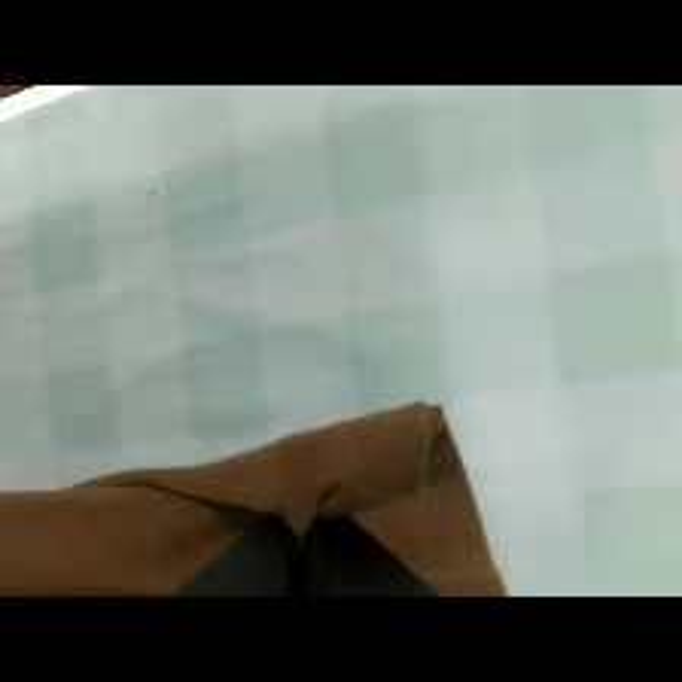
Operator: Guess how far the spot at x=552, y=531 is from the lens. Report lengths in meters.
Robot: Approx. 0.255 m
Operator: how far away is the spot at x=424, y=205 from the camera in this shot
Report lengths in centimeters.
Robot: Approx. 27.3 cm
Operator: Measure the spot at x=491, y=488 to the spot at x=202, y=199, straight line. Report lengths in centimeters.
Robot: Approx. 17.3 cm
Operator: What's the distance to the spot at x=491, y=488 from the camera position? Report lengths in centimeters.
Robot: Approx. 26.4 cm
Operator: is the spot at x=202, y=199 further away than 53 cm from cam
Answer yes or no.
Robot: No
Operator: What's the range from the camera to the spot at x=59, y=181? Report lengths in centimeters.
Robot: Approx. 33.7 cm
